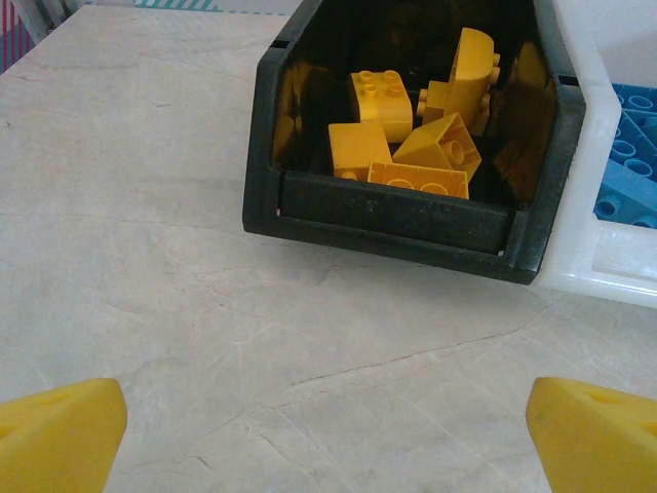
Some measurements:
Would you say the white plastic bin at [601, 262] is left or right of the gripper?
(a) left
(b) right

b

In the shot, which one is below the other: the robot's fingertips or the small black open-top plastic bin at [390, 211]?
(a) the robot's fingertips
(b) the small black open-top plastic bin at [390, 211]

a

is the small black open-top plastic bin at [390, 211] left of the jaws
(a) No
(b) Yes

a

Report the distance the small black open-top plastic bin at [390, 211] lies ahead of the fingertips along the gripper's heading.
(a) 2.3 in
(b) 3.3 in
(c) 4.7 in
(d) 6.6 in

b

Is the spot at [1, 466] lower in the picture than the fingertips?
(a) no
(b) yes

b

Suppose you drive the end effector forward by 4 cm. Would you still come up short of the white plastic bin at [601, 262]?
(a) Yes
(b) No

a

